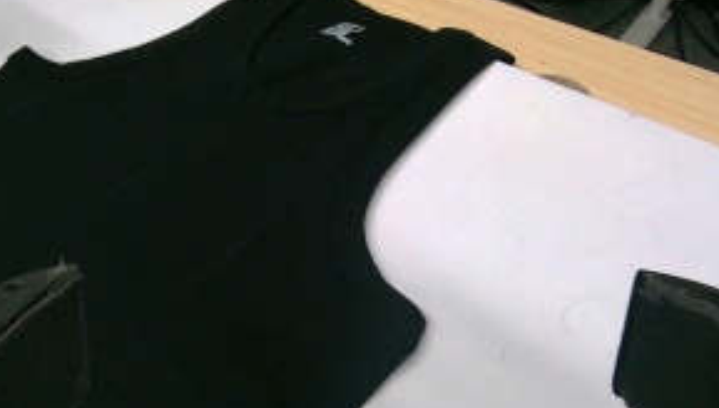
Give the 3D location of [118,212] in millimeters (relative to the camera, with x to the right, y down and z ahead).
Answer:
(-137, 5, 294)

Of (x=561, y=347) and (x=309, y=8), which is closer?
(x=561, y=347)

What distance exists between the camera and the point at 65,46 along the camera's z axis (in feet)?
1.32

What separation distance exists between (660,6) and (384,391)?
1.58 metres

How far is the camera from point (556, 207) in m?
0.30

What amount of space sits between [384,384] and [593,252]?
12.6 centimetres

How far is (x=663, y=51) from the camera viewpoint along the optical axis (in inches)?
58.13

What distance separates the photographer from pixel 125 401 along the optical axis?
224 mm

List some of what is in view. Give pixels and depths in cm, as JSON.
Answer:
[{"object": "collar", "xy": [342, 31], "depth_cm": 39.9}]

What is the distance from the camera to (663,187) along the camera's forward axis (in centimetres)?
31.1

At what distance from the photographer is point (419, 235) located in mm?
289

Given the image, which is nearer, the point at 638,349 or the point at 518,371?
the point at 638,349

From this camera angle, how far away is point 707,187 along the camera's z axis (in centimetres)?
31.1

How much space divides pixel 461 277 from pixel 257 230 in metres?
0.11

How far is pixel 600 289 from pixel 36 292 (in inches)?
10.06

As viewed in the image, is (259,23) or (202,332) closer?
(202,332)

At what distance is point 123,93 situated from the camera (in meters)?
0.36

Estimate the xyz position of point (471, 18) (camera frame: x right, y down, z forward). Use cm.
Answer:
(8.7, -14.6, 45.3)
